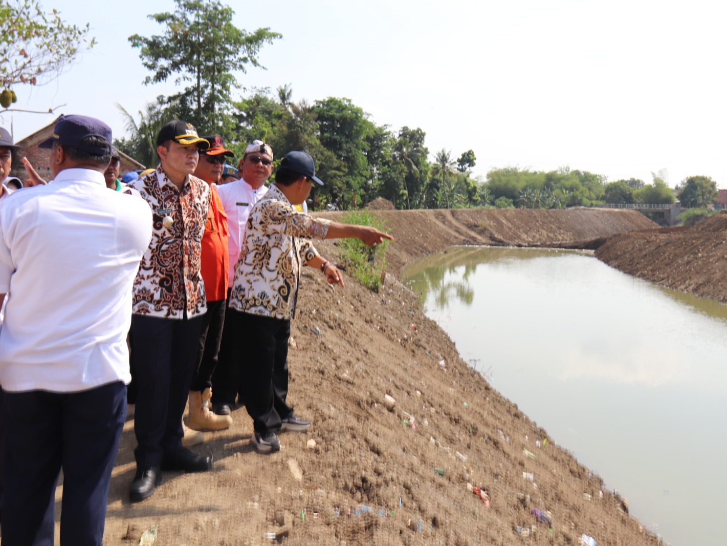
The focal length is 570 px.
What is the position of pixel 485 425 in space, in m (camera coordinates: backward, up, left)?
(-5.70, -1.53, -1.22)

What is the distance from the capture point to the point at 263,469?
3.16 m

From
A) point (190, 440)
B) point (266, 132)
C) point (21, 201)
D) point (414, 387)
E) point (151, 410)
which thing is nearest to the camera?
point (21, 201)

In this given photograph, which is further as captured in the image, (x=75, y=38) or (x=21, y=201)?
(x=75, y=38)

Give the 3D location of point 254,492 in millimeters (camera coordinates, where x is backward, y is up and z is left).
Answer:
(-2946, -1122, 556)

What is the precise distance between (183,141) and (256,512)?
1.83 m

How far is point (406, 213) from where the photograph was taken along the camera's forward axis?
103ft

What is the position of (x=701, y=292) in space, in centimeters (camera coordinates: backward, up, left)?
(-1759, -61, -1056)

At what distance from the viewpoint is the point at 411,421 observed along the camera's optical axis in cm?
482

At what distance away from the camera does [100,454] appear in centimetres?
198

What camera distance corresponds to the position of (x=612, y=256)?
91.4 feet

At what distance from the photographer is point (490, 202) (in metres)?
65.0

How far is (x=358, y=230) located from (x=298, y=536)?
1466 mm

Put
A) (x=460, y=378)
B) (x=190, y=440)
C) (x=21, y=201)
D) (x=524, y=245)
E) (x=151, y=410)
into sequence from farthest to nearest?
(x=524, y=245) → (x=460, y=378) → (x=190, y=440) → (x=151, y=410) → (x=21, y=201)

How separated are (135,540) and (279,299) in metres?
1.31

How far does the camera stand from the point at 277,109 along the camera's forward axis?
31.5 m

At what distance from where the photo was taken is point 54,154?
6.71 ft

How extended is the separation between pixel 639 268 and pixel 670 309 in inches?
351

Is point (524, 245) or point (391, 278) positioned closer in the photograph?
point (391, 278)

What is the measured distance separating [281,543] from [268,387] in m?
0.91

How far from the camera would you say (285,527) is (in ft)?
8.78

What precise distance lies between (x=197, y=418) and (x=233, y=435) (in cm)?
24

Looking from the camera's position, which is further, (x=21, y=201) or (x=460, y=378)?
(x=460, y=378)
